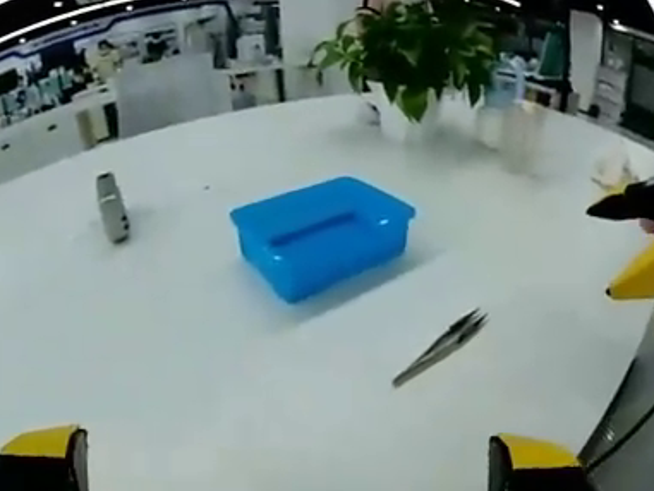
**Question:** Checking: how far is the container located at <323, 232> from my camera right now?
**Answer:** 43.9 cm

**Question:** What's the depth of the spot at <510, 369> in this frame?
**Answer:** 26.6 cm

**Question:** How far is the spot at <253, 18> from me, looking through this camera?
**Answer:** 416.7 cm

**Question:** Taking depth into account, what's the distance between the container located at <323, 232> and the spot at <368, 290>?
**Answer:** 11.3 cm

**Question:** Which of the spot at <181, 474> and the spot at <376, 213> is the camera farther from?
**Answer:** The spot at <376, 213>

